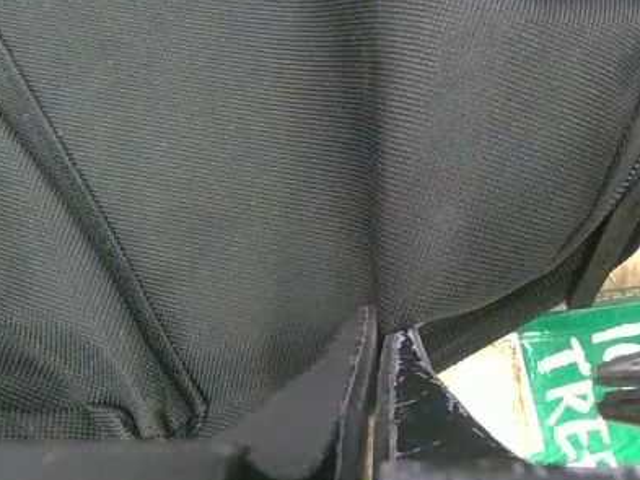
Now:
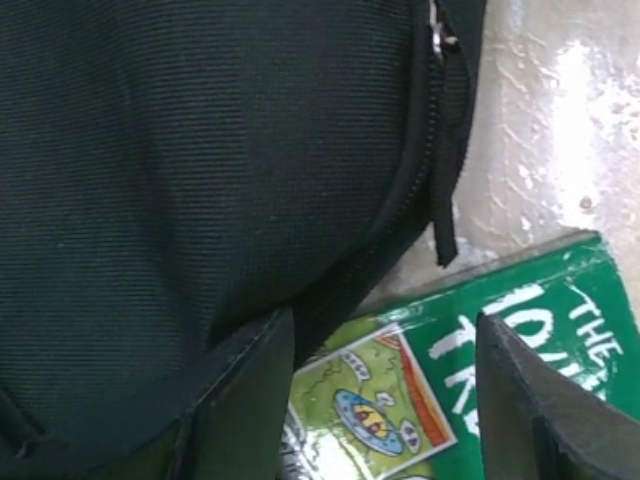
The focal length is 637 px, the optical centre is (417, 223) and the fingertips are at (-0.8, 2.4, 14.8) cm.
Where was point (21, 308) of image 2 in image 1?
[196, 254]
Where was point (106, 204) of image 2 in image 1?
[311, 172]
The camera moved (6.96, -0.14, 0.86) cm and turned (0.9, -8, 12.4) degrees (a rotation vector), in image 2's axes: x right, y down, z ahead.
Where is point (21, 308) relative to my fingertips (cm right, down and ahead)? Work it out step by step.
In image 1: (196, 254)
Lens distortion: small
Without the rotation = (196, 254) rotated by (-0.9, 8, -12.4) degrees = (303, 298)
Disparity in x = 303 − 21 = 282 px
Pixels from centre = 303 − 417 = -114 px
Depth = (focal length × move right − pixels from centre × move ahead) ÷ disparity = (637 × 6.96 − (-114) × 0.86) ÷ 282 = (4433.52 − (-98.04)) ÷ 282 = 4531.56 ÷ 282 = 16.1 cm
Right of the camera = (x − centre x) × depth ÷ focal length = (21 − 417) × 16.1 ÷ 637 = -10.0 cm
Down from the camera = (y − centre y) × depth ÷ focal length = (308 − 223) × 16.1 ÷ 637 = 2.1 cm
Offset = (right, down, depth) − fingertips = (-10.0, 2.1, 16.1) − (-0.8, 2.4, 14.8) = (-9.2, -0.3, 1.3) cm
If I closed now, would that point be between the fingertips? no
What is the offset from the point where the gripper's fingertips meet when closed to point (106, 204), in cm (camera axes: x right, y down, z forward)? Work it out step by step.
In image 1: (311, 172)
Lens distortion: small
Without the rotation = (311, 172) rotated by (-0.9, 8, -12.4) degrees = (393, 197)
Disparity in x = 393 − 106 = 287 px
Pixels from centre = 393 − 417 = -24 px
Depth = (focal length × move right − pixels from centre × move ahead) ÷ disparity = (637 × 6.96 − (-24) × 0.86) ÷ 287 = (4433.52 − (-20.64)) ÷ 287 = 4454.16 ÷ 287 = 15.5 cm
Right of the camera = (x − centre x) × depth ÷ focal length = (106 − 417) × 15.5 ÷ 637 = -7.6 cm
Down from the camera = (y − centre y) × depth ÷ focal length = (204 − 223) × 15.5 ÷ 637 = -0.5 cm
Offset = (right, down, depth) − fingertips = (-7.6, -0.5, 15.5) − (-0.8, 2.4, 14.8) = (-6.8, -2.9, 0.7) cm
If I closed now, would that point be between the fingertips? no
